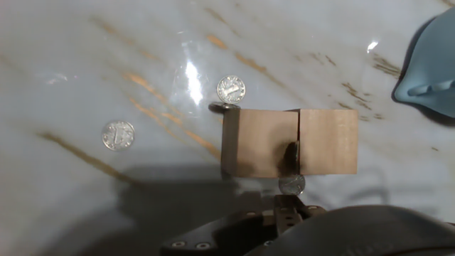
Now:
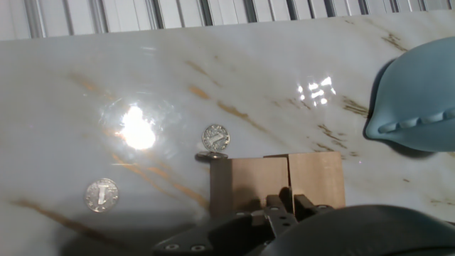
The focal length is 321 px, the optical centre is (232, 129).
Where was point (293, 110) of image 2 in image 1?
[316, 66]
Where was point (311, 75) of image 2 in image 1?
[341, 29]
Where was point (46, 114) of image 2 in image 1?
[69, 55]
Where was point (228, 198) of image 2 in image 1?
[235, 148]
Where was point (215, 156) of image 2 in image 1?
[226, 107]
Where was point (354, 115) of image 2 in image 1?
[385, 75]
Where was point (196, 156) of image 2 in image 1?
[210, 105]
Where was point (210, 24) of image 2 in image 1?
out of view
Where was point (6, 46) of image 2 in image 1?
out of view
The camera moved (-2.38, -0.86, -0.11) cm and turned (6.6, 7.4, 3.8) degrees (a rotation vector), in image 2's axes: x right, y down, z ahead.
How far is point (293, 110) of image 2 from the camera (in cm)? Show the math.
Match in image 1: (316, 66)
Lens distortion: small
Corrected for the turn = (316, 66) rotated by (-6.6, -7.4, -3.8) degrees = (269, 101)
Parallax in x = 269 − 293 = -24 px
Pixels from centre = 269 − 232 = 37 px
Depth = (focal length × move right − pixels from centre × move ahead) ÷ parallax = (321 × (-2.38) − 37 × (-0.11)) ÷ (-24) = (-763.98 − (-4.07)) ÷ (-24) = -759.91 ÷ (-24) = 31.7 cm
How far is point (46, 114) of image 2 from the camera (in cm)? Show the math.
Match in image 1: (69, 55)
Lens distortion: small
Corrected for the turn = (69, 55) rotated by (-6.6, -7.4, -3.8) degrees = (13, 102)
Parallax in x = 13 − 46 = -33 px
Pixels from centre = 13 − 232 = -219 px
Depth = (focal length × move right − pixels from centre × move ahead) ÷ parallax = (321 × (-2.38) − (-219) × (-0.11)) ÷ (-33) = (-763.98 − 24.09) ÷ (-33) = -788.07 ÷ (-33) = 23.9 cm
